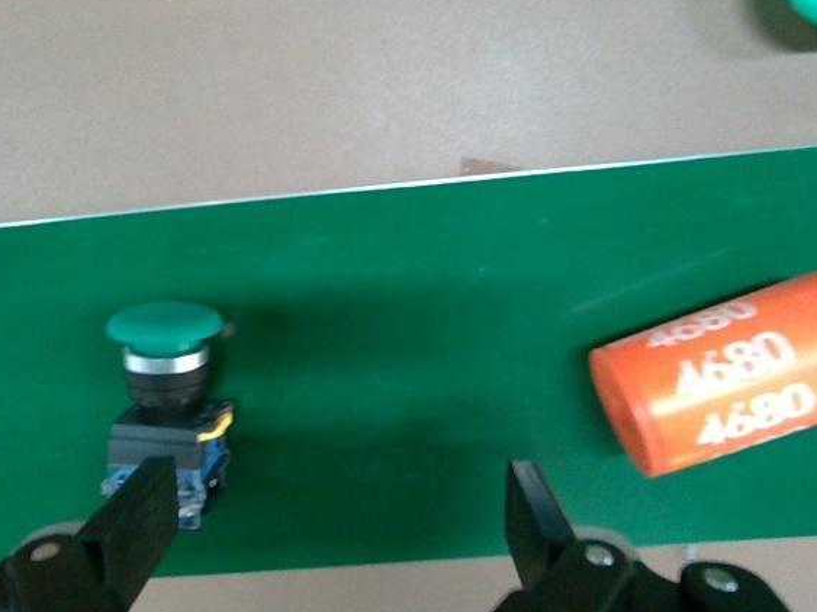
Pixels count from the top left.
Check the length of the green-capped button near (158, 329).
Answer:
approximately 1.6 in
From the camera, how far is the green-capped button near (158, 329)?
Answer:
approximately 7.7 in
